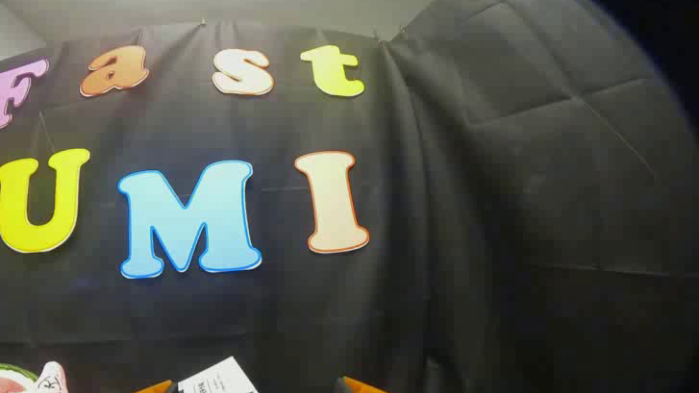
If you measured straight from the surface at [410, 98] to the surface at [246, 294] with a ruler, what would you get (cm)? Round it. Around 90 centimeters.
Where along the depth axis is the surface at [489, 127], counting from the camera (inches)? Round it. Around 32 inches.
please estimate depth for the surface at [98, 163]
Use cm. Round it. Around 63 centimeters.
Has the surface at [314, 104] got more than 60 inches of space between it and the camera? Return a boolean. False
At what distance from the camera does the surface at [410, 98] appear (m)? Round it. Around 1.07 meters.
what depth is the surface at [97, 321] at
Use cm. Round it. Around 51 centimeters.
